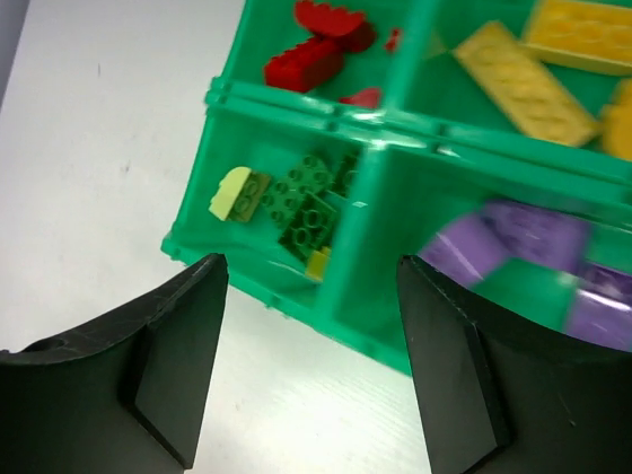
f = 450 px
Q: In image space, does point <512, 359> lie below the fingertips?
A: Yes.
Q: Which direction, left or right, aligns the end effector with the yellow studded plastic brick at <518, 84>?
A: I'm going with right.
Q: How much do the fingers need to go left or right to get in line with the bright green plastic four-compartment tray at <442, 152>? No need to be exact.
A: 7 cm right, roughly.
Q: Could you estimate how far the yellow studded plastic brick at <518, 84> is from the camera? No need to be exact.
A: About 28 cm from the camera.
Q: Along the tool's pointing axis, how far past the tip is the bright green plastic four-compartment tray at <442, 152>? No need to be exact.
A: Approximately 9 cm.
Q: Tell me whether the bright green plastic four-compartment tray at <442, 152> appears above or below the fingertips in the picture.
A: In the picture, the bright green plastic four-compartment tray at <442, 152> is above the fingertips.
